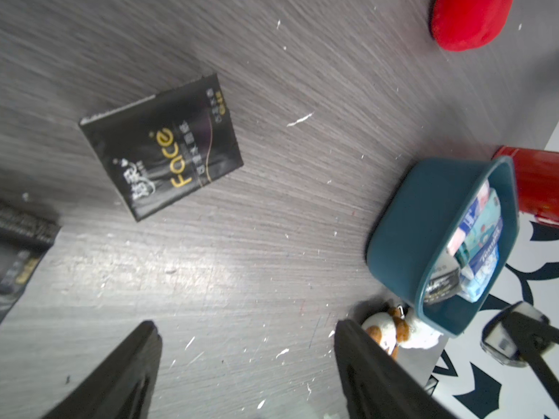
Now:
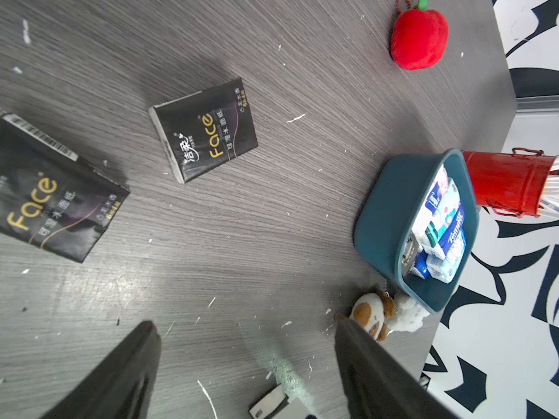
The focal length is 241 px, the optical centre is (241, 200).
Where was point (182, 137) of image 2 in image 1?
[126, 164]
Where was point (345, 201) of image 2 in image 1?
[359, 215]
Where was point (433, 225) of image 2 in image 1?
[465, 245]
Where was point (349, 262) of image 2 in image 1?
[359, 280]
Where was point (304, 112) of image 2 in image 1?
[311, 112]
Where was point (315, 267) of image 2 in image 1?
[318, 290]
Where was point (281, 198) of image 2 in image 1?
[278, 219]
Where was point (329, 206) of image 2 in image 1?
[338, 223]
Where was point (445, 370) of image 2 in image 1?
[455, 374]
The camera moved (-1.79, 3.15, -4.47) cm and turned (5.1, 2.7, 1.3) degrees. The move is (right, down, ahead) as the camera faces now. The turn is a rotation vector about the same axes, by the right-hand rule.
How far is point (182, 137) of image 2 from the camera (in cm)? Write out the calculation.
In image 1: (126, 164)
Lens distortion: small
With the camera's turn undone = (126, 164) rotated by (-5.1, -2.7, -1.3) degrees = (112, 188)
Disparity in x = 112 − 182 = -70 px
Pixels from centre = 112 − 241 = -129 px
Depth = (focal length × move right − pixels from centre × move ahead) / disparity = (241 × (-1.79) − (-129) × (-4.47)) / (-70) = (-431.39 − 576.63) / (-70) = -1008.02 / (-70) = 14.4 cm
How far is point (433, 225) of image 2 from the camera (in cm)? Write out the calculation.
In image 1: (465, 245)
Lens distortion: small
With the camera's turn undone = (465, 245) rotated by (-5.1, -2.7, -1.3) degrees = (450, 260)
Disparity in y = 260 − 225 = 35 px
Pixels from centre = 260 − 200 = 60 px
Depth = (focal length × move down − pixels from centre × move ahead) / disparity = (241 × 3.15 − 60 × (-4.47)) / 35 = (759.15 − (-268.2)) / 35 = 1027.35 / 35 = 29.4 cm
